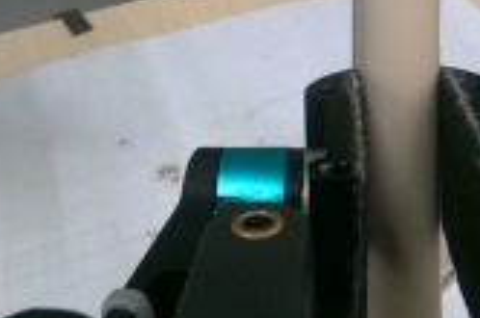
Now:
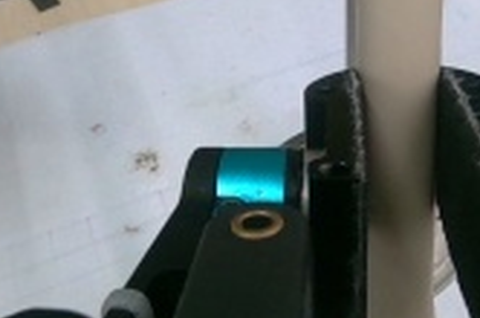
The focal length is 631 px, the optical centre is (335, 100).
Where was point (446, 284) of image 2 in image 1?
[447, 286]
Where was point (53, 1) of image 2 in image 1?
[86, 26]
